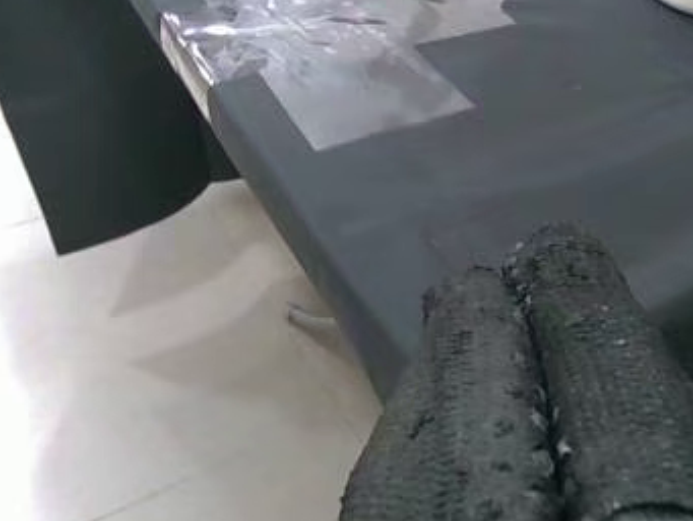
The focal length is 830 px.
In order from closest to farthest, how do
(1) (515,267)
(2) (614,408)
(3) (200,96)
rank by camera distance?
(2) (614,408), (1) (515,267), (3) (200,96)

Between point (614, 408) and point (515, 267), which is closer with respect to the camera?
point (614, 408)

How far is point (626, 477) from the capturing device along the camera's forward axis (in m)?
0.057

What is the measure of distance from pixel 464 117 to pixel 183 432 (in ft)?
2.798

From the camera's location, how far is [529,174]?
227 mm

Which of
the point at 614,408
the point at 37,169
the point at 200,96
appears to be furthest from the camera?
the point at 37,169

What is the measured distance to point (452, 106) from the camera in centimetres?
25.5

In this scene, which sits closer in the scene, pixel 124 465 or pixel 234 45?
pixel 234 45

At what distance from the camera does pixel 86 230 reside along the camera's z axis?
0.892 meters

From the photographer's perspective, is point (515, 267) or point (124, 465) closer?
point (515, 267)

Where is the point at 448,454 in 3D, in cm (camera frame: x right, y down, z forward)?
(0.8, 1.4, 6.2)

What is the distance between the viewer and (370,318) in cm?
21.4

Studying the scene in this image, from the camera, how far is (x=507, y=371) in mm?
69

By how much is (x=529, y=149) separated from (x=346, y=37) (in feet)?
0.296

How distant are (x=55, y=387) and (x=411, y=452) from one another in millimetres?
1097

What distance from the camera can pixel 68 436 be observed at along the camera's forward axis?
3.411 ft

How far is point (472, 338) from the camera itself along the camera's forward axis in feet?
0.242

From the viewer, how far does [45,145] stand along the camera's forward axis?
0.855 metres

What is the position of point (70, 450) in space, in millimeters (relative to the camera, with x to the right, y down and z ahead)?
(-317, 220, 1026)

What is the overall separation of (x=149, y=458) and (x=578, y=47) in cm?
84.2

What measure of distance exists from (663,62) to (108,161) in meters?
0.680

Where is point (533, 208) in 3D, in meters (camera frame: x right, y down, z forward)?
(0.050, -0.014, 0.216)

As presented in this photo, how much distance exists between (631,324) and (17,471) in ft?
3.434
